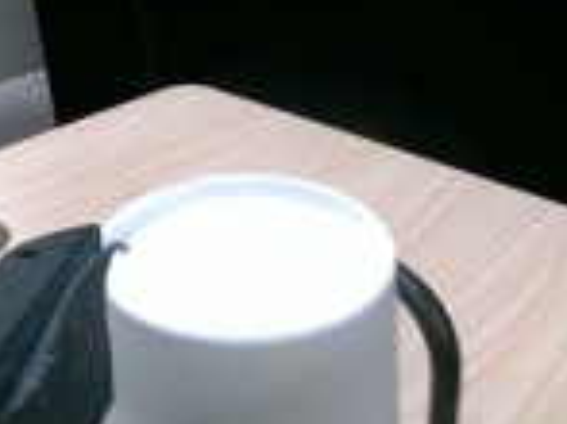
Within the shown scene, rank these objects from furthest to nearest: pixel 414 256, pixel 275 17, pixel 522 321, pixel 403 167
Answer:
pixel 275 17 → pixel 403 167 → pixel 414 256 → pixel 522 321

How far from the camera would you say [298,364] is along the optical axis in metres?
0.138

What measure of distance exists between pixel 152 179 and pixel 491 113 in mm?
772

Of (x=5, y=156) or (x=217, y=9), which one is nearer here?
(x=5, y=156)

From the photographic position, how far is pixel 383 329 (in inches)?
5.93

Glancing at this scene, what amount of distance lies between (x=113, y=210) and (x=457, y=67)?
32.10 inches

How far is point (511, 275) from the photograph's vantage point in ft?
1.381

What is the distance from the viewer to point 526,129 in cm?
115.0

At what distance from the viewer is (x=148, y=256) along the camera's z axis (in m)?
0.155

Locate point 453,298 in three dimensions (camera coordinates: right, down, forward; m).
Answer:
(0.082, 0.042, 0.405)

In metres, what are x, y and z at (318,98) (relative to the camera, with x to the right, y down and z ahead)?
(0.057, -0.185, 1.374)

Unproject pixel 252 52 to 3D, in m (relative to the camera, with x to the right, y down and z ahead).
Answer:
(-0.052, -0.272, 1.431)

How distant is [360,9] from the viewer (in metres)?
1.263

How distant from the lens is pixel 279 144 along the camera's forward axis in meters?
0.555

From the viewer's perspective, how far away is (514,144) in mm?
1168

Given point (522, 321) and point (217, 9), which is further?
point (217, 9)

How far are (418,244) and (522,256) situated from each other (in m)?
0.054

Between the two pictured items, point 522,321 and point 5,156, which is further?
point 5,156

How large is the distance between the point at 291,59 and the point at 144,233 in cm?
124.8

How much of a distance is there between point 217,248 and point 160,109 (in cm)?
46.2

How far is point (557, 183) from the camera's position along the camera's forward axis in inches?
45.00

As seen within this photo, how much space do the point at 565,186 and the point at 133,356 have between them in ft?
3.539

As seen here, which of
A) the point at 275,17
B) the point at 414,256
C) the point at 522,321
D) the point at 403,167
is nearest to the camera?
the point at 522,321
